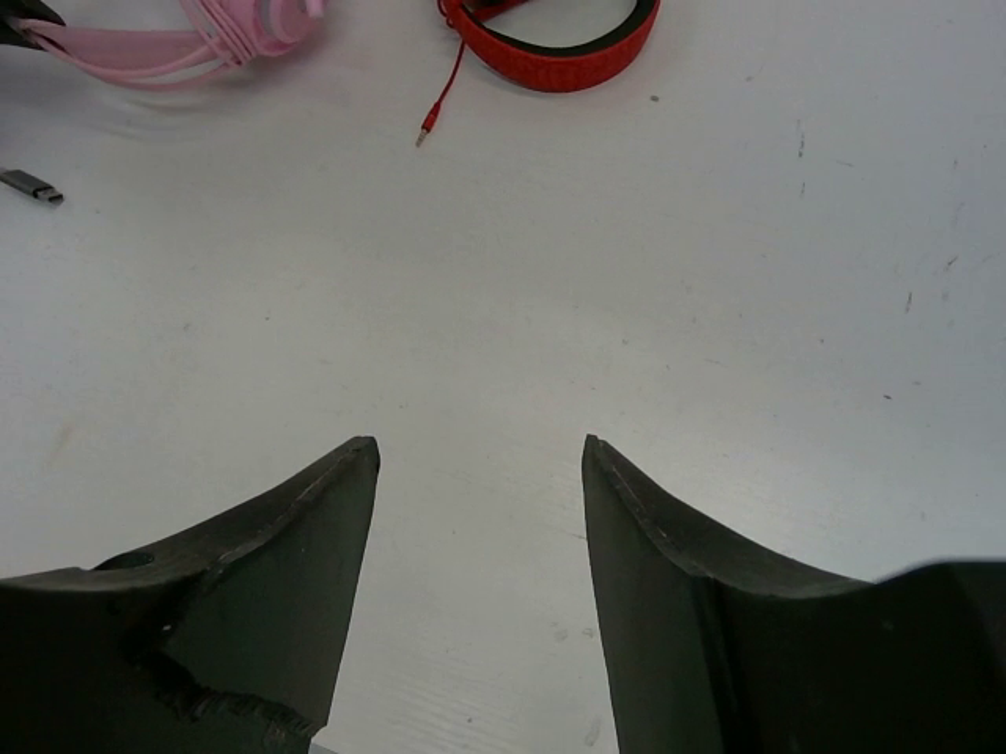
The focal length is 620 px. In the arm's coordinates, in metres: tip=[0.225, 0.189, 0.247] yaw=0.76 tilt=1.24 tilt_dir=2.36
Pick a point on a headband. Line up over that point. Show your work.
Headband: at (231, 32)
Going straight down, the gripper lands at: (521, 547)
Gap right in the picture ≈ -0.206 m
Gap up in the picture ≈ 0.354 m
Picture right, in the arm's axes = (cos(yaw), sin(yaw)) = (cos(0.76), sin(0.76)) = (0.725, 0.689)
Picture up, in the arm's axes = (-sin(yaw), cos(yaw)) = (-0.689, 0.725)
Move = gap right * picture right + gap up * picture up = -0.206 * (0.725, 0.689) + 0.354 * (-0.689, 0.725) = (-0.393, 0.115) m
Goal = tip + move = (0.225, 0.189) + (-0.393, 0.115) = (-0.168, 0.304) m
Distance to move = sqrt((-0.393)^2 + 0.115^2) = 0.409 m
Already lined up (within 0.02 m)? 0.409 >= 0.02, so no
